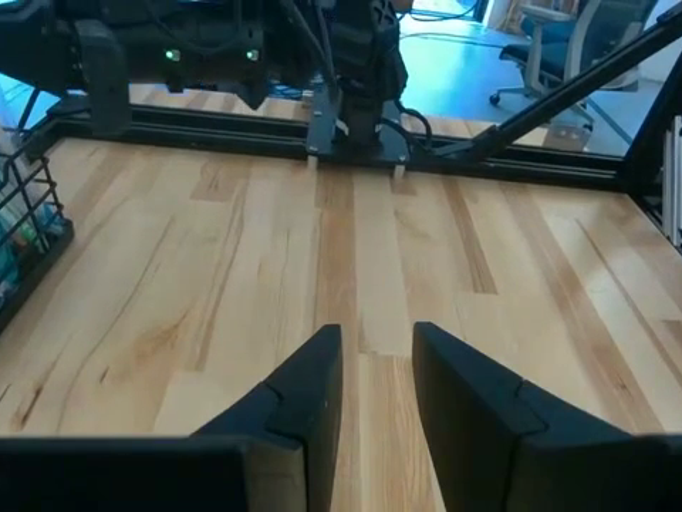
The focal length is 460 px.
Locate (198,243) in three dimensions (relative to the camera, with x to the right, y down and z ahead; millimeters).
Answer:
(-133, -11, 428)

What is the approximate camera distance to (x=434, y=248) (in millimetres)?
463

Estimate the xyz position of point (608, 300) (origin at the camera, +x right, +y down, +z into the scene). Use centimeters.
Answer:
(25.1, 4.2, 42.9)

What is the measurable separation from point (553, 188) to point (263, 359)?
44.3 centimetres

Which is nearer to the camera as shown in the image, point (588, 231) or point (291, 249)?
point (291, 249)

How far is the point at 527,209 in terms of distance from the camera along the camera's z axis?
0.540 m

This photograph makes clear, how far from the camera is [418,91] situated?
299.2 centimetres

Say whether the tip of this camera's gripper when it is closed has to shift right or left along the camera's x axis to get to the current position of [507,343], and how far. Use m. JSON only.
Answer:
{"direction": "right", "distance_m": 0.126}

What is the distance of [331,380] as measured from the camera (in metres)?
0.077

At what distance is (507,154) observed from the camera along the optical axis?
0.605 m

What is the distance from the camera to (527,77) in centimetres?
215.6

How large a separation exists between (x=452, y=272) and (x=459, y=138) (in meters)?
0.250

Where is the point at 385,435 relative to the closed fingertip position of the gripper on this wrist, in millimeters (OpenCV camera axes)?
(19, 97, 190)

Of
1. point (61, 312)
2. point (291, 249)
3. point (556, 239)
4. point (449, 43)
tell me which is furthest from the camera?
point (449, 43)

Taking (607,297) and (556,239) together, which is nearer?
(607,297)

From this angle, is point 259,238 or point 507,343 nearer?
point 507,343

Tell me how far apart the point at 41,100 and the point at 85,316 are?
39.0 cm

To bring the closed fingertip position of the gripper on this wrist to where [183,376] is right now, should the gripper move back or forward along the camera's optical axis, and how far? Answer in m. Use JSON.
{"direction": "forward", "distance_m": 0.208}

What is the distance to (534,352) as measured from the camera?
370 mm

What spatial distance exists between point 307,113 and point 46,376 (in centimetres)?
47.7

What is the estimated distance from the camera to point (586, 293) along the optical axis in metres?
0.433

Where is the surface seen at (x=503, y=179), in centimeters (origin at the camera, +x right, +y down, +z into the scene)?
(20.8, -9.7, 58.8)

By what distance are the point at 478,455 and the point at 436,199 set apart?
1.586 feet

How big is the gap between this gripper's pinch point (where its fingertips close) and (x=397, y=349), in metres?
0.255

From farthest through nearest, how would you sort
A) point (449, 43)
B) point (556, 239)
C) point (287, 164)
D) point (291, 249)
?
point (449, 43) > point (287, 164) > point (556, 239) > point (291, 249)

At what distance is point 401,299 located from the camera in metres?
0.401

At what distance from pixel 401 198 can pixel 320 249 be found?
138mm
